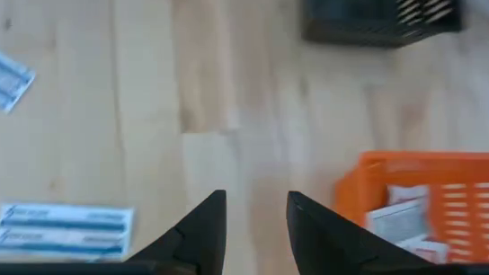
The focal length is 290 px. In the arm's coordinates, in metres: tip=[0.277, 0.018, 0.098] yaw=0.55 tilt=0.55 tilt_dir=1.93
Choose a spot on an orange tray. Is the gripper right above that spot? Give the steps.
Orange tray: at (402, 220)
Spot straight below the gripper: (227, 204)
Offset right in the picture ≈ 0.131 m
Offset up in the picture ≈ -0.011 m
Picture right, in the arm's axes = (cos(yaw), sin(yaw)) = (cos(0.55), sin(0.55)) = (0.853, 0.523)
Picture up, in the arm's axes = (-sin(yaw), cos(yaw)) = (-0.523, 0.853)
Move = offset right × picture right + offset up × picture up = 0.131 × (0.853, 0.523) + (-0.011) × (-0.523, 0.853) = (0.117, 0.059) m
Goal = tip + move = (0.277, 0.018) + (0.117, 0.059) = (0.394, 0.077) m
Length of the move = √(0.117² + 0.059²) = 0.131 m
Lined up (within 0.02 m)? 0.131 ≥ 0.02, so no
